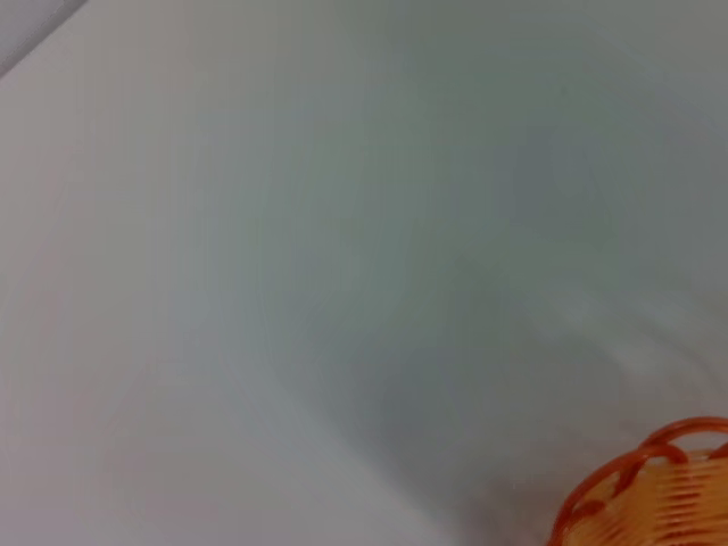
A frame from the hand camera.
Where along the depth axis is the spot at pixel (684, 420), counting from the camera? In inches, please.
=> 8.6
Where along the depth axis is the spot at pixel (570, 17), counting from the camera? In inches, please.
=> 10.5
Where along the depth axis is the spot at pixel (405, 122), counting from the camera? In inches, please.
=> 10.1
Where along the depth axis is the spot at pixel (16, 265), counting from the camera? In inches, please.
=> 9.8
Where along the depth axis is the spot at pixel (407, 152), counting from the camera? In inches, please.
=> 10.0
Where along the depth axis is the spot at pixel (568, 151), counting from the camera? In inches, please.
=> 9.9
